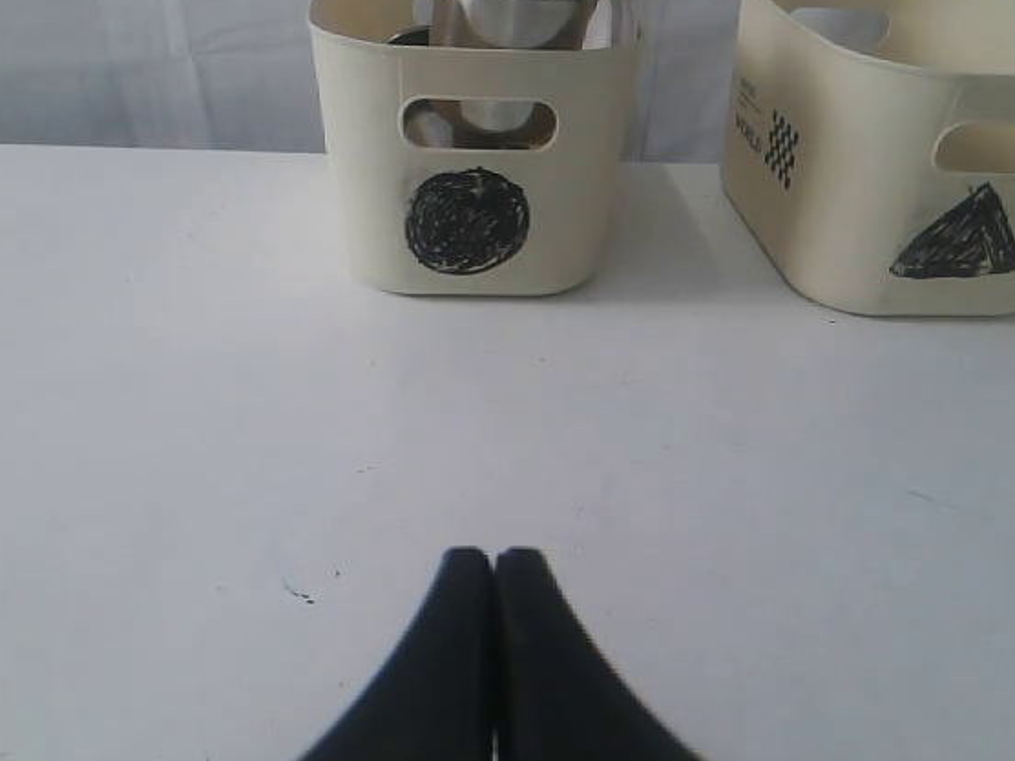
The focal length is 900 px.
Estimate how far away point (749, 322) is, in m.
0.509
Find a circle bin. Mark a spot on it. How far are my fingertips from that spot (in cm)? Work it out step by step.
Where the fingertips would meet: at (492, 613), depth ≈ 12.0 cm
Circle bin: at (457, 218), depth ≈ 47.8 cm
Ahead = object depth − fingertip depth = 47.8 − 12.0 = 35.8 cm
Right of the fingertips ≈ -1.4 cm
Down from the fingertips ≈ -11.5 cm
Total distance = √(ahead² + right² + down²) = √(35.8² + (-1.4)² + (-11.5)²) = 37.6 cm
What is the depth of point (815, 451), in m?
0.415
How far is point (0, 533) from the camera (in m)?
0.351
